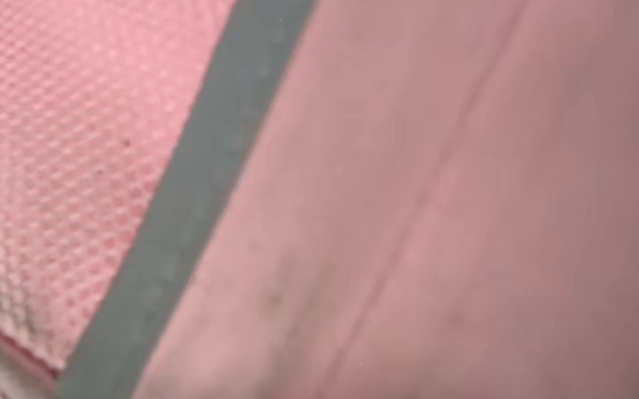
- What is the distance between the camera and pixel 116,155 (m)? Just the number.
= 0.072
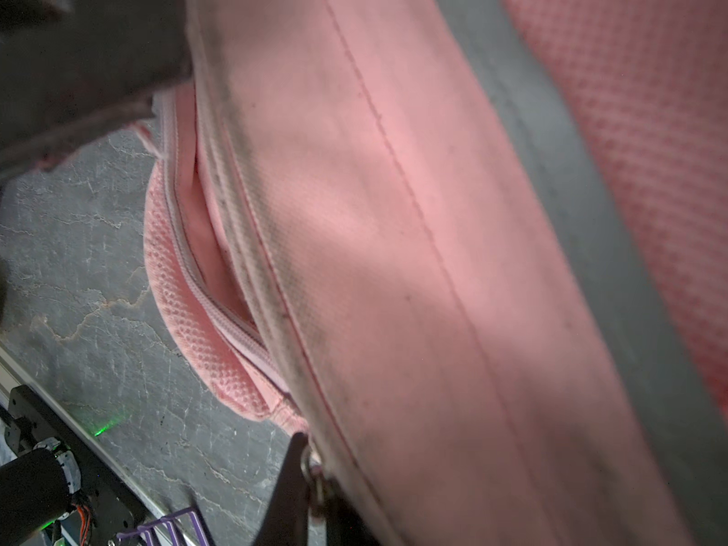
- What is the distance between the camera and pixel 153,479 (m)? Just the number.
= 0.235
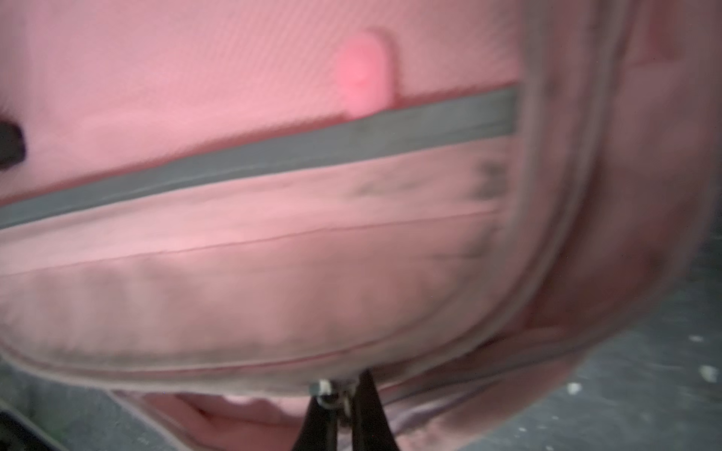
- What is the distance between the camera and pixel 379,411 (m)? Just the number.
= 0.071
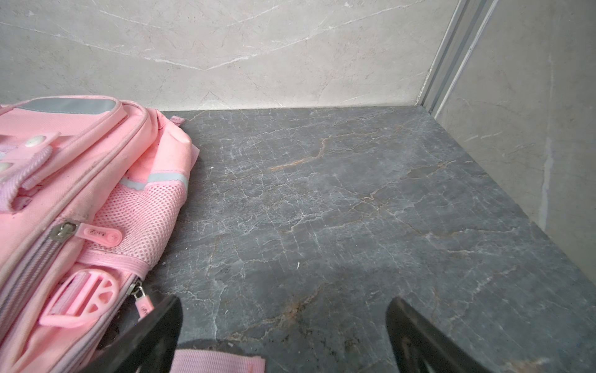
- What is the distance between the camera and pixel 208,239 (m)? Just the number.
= 0.214
